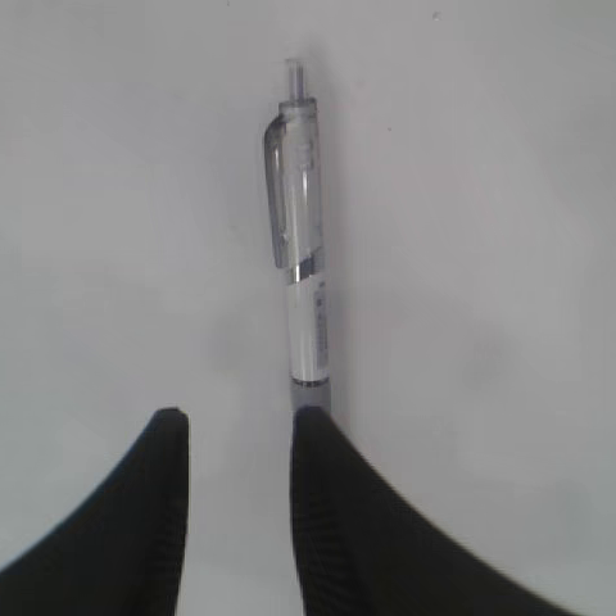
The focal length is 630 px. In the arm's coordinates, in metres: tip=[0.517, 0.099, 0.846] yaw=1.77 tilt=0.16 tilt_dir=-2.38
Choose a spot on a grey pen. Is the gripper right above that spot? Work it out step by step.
Grey pen: pixel (291, 135)
Going straight down, the gripper lands at: (258, 327)
Gap right in the image ≈ 0.009 m
Gap up in the image ≈ 0.059 m
Image right, in the arm's axes = (cos(yaw), sin(yaw)) = (cos(1.77), sin(1.77)) = (-0.198, 0.980)
Image up, in the arm's axes = (-sin(yaw), cos(yaw)) = (-0.980, -0.198)
Move = gap right × image right + gap up × image up = 0.009 × (-0.198, 0.980) + 0.059 × (-0.980, -0.198) = (-0.060, -0.003) m
Target = tip + move = (0.517, 0.099) + (-0.060, -0.003) = (0.457, 0.096) m
Distance to move = √((-0.060)² + (-0.003)²) = 0.060 m
Lined up (within 0.02 m)? 0.060 ≥ 0.02, so no
